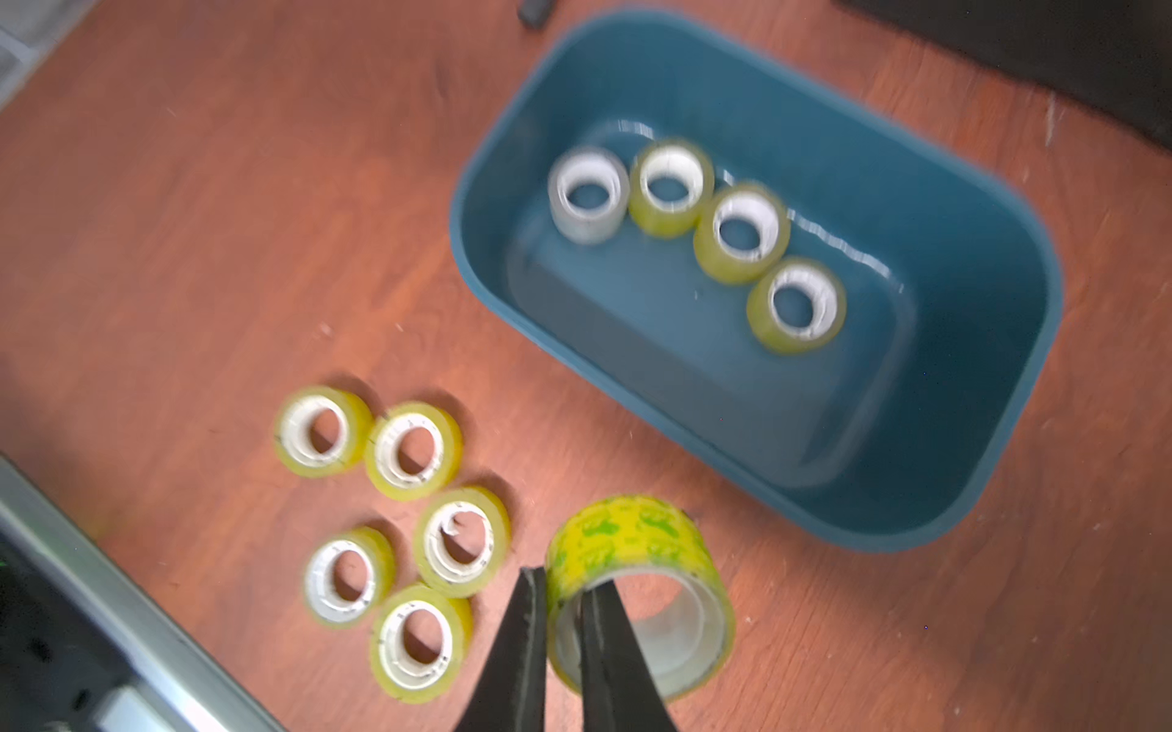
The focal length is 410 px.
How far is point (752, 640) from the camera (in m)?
0.21
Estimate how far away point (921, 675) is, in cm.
20.6
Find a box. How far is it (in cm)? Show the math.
Location: (1027, 354)
Opposite edges: (508, 106), (1014, 426)
Span in the image = sqrt((1014 - 508)^2 + (426 - 106)^2) = 599 px
Actual span: about 24.7 cm
Depth = focal length * actual span / span in the image = 410 * 24.7 / 599 = 16.9 cm
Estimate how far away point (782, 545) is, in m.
0.22
